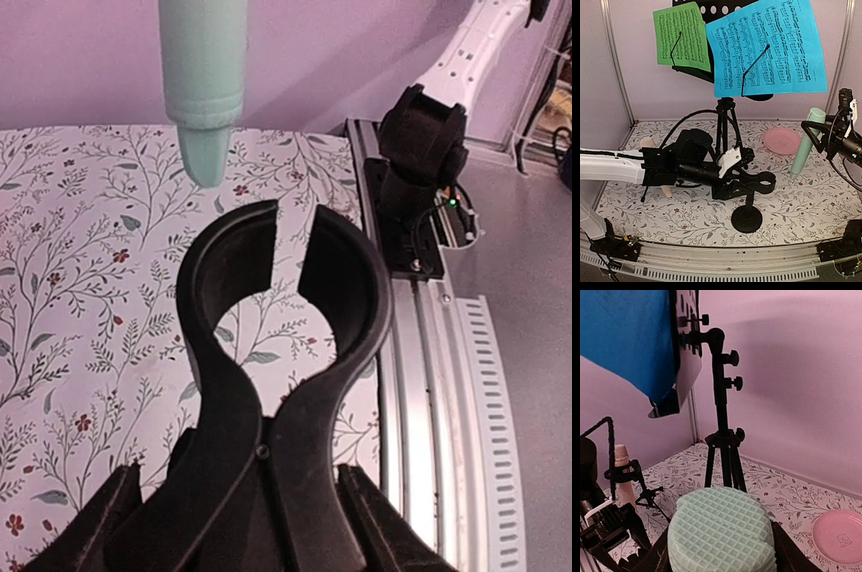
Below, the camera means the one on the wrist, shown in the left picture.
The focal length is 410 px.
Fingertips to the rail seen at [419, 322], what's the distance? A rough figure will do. approximately 33 cm
